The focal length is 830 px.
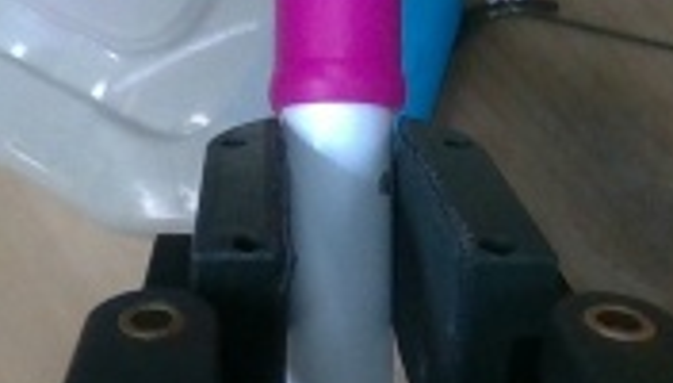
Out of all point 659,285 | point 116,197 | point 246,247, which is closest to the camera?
point 246,247

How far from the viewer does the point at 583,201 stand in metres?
0.175

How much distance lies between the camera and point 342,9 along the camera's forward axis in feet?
0.311

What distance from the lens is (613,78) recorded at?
17.6 cm

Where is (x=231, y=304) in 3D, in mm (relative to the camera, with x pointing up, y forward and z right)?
(-10, 75, -10)

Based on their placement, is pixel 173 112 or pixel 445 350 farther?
pixel 173 112

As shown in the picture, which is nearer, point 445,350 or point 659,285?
point 445,350

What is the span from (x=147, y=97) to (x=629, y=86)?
0.105 metres

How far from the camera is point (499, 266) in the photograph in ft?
0.243

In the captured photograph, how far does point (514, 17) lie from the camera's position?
18.1 cm

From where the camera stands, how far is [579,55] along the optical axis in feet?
0.583

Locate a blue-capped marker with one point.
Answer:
(430,24)

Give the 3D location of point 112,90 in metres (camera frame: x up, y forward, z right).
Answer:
(0.024, 0.194, -0.054)

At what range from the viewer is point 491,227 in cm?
7.8

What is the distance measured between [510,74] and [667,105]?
3.1 cm

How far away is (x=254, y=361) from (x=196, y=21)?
128 millimetres

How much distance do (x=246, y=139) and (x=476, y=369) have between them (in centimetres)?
3.6

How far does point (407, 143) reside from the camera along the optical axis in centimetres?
9.4
